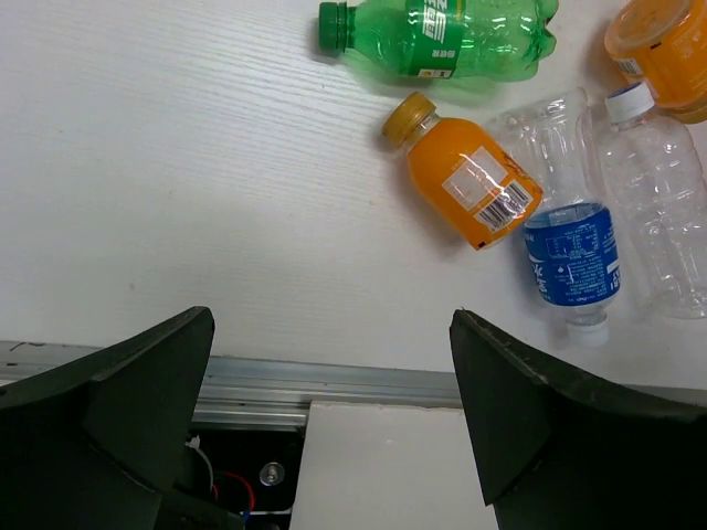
the orange bottle at (462, 171) overall length (mm)	120
true width of the orange bottle at (462, 171) (mm)	59
range to the green plastic bottle at (494, 39) (mm)	295
